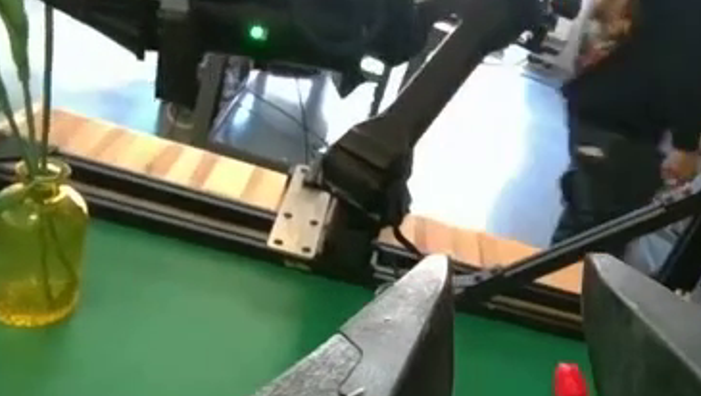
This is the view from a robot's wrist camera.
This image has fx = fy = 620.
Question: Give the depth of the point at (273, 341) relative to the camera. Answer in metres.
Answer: 0.584 metres

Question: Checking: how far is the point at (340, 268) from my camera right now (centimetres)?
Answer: 67.7 centimetres

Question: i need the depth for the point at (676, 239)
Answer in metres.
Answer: 0.684 metres

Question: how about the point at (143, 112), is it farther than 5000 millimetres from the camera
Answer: nope

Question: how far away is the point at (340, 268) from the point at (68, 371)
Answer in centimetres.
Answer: 26.6 centimetres

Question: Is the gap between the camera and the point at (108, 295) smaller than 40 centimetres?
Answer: nope

